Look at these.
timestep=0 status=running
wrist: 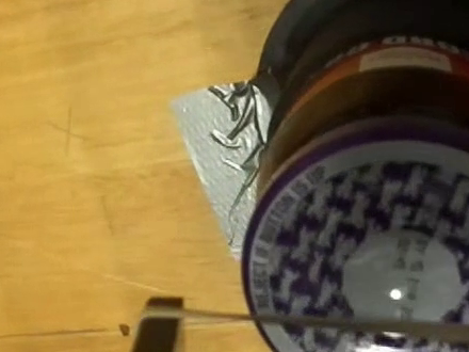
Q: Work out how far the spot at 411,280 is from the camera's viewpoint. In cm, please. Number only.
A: 15.6
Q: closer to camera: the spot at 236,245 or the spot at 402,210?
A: spot at 402,210
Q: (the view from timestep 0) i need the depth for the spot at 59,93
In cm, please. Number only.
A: 30.7
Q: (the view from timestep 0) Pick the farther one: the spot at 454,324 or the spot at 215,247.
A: spot at 215,247
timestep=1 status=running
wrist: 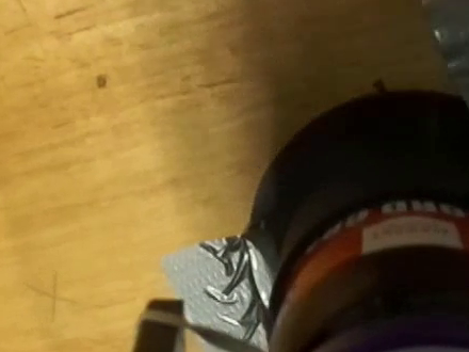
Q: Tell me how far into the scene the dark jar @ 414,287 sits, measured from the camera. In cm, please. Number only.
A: 16.1
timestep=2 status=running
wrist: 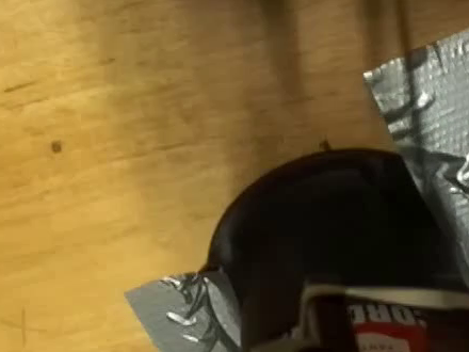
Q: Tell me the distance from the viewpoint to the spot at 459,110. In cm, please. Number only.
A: 26.1
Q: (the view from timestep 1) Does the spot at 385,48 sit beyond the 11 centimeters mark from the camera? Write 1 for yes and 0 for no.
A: 1
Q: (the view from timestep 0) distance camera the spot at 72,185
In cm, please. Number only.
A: 32.1
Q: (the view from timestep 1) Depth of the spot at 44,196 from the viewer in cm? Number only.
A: 28.2
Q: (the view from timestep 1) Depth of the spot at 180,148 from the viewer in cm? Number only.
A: 26.9
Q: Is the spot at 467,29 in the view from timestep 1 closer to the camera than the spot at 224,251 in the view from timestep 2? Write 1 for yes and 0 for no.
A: 1
